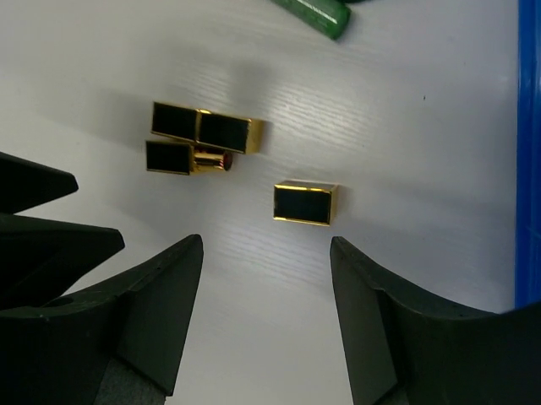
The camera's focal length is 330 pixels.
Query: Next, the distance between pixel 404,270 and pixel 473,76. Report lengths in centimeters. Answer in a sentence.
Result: That's roughly 12.1 centimetres.
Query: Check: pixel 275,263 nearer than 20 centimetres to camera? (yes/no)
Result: no
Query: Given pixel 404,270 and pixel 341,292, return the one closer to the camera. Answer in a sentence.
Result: Pixel 341,292 sits closer.
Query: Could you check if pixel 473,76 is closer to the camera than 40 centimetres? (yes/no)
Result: yes
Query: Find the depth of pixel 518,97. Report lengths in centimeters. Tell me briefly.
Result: Estimated at 17.5 centimetres.
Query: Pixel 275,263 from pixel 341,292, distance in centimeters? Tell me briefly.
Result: Just about 12.3 centimetres.
